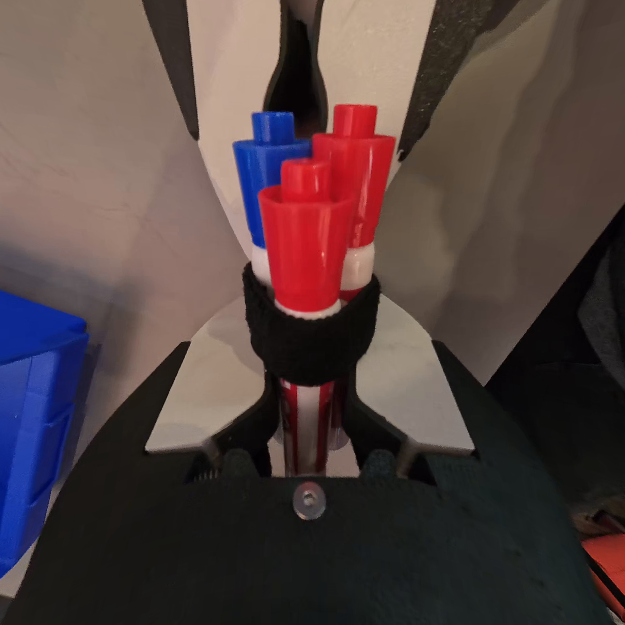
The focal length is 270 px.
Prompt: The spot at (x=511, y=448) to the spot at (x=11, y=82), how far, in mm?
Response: 300 mm.

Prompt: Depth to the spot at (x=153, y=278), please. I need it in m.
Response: 0.205 m.

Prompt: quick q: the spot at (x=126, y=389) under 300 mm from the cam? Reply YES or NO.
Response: YES.

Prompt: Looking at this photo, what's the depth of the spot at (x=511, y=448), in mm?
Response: 62 mm.

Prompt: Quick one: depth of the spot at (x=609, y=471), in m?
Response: 0.320 m.

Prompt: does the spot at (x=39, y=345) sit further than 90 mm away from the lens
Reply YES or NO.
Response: YES.

